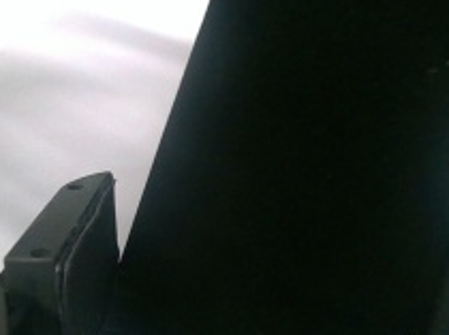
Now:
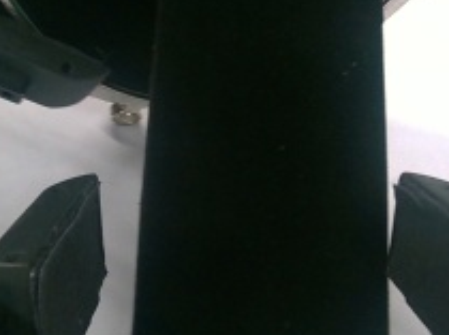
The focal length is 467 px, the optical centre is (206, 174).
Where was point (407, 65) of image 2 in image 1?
out of view
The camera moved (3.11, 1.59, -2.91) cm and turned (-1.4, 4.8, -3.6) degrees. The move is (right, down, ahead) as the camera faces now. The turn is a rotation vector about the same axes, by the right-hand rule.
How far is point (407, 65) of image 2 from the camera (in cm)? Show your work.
Match in image 1: out of view, so can't triangulate
Depth by eye ~ 21.0 cm
